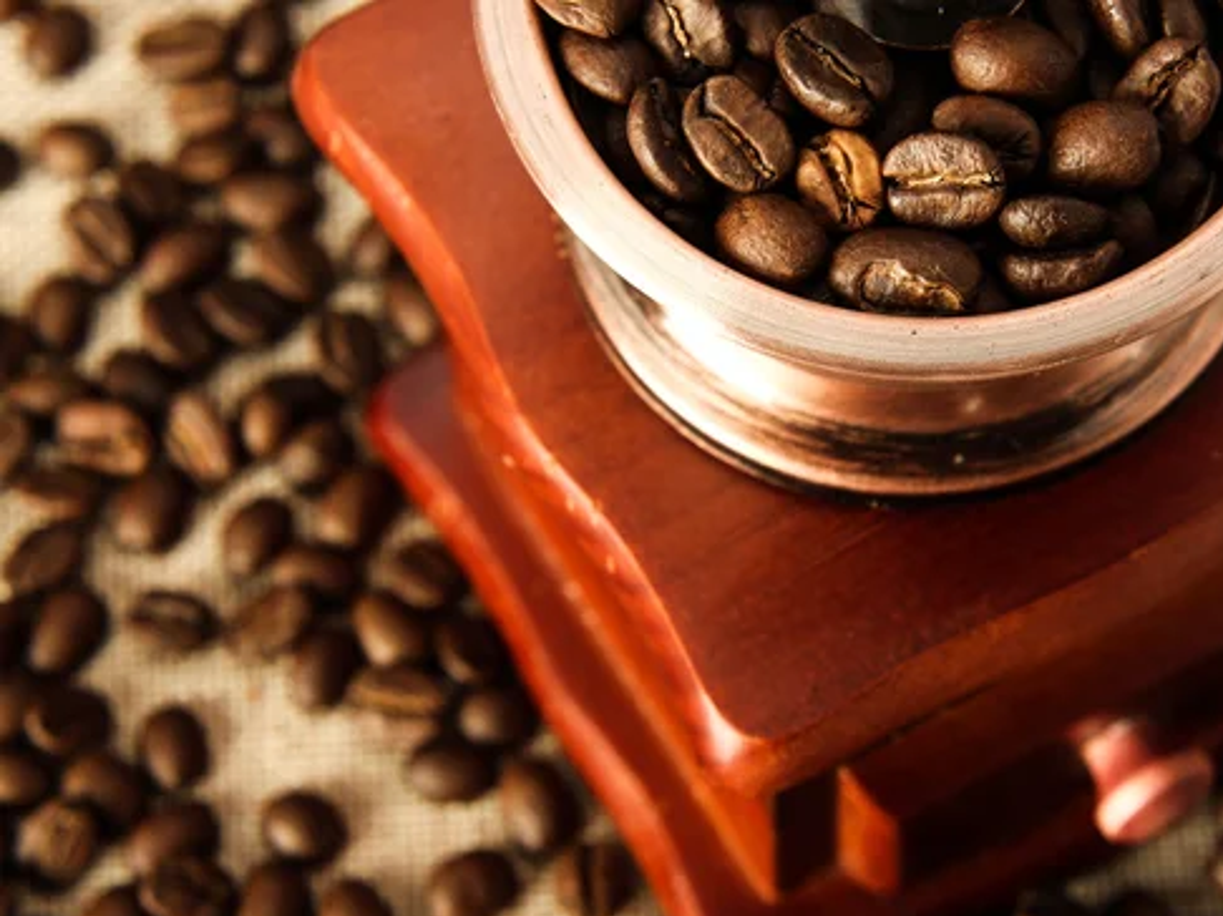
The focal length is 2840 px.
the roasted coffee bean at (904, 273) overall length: 12 mm
